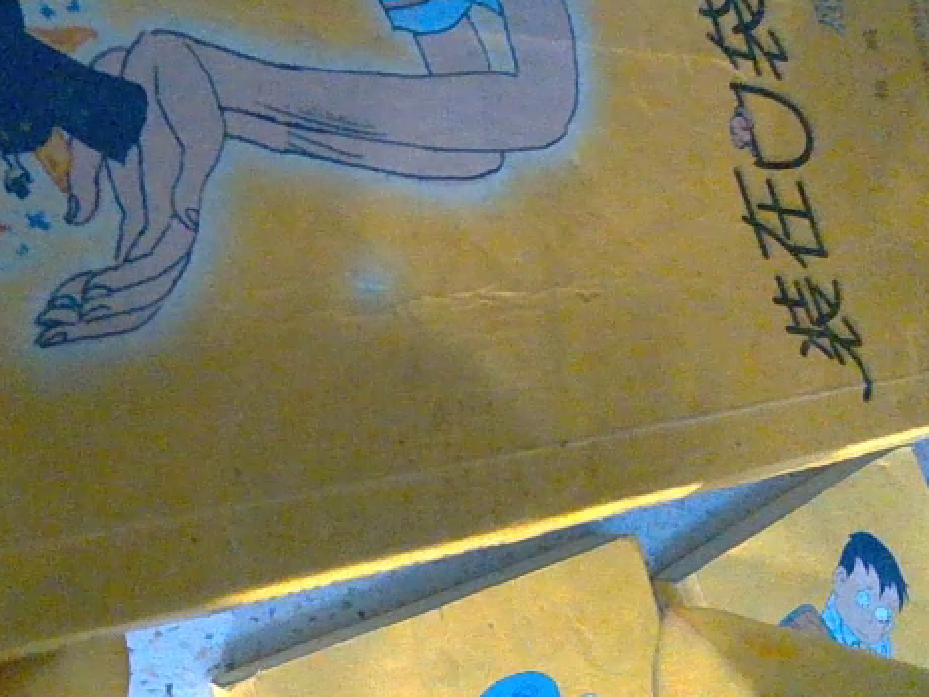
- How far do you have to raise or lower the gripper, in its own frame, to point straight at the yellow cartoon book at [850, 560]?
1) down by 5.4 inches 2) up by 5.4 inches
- 1
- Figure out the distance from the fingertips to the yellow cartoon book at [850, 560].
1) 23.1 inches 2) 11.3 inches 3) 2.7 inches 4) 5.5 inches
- 2
